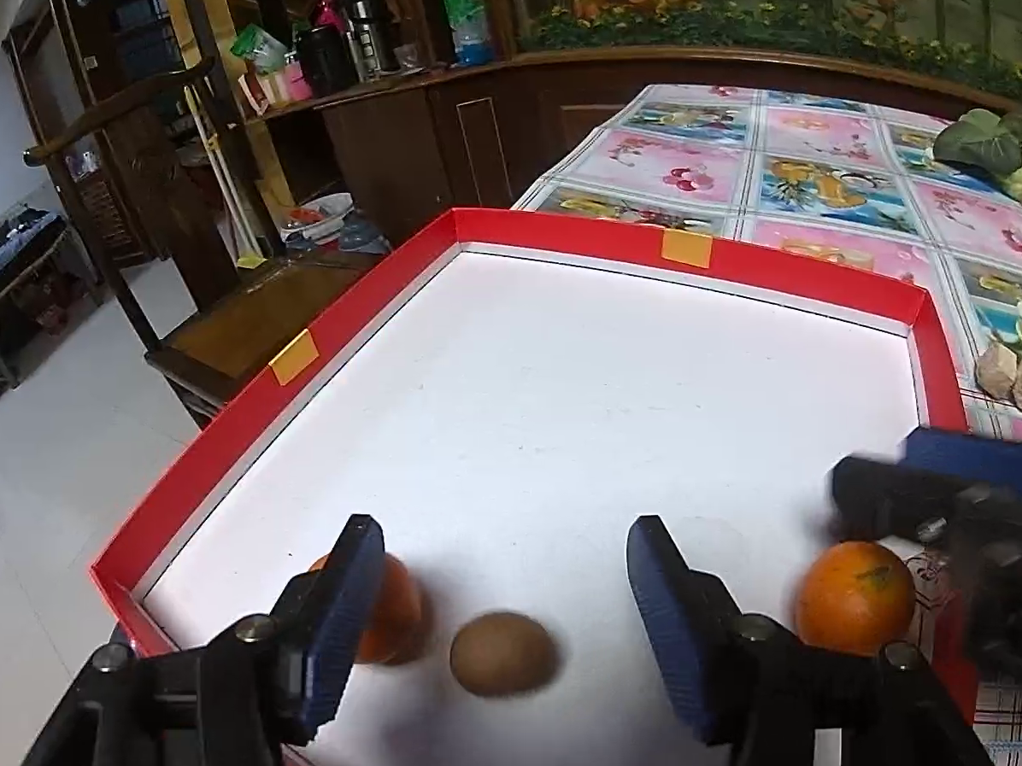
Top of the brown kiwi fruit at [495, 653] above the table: 0.8 inches
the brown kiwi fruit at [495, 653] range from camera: 4.5 inches
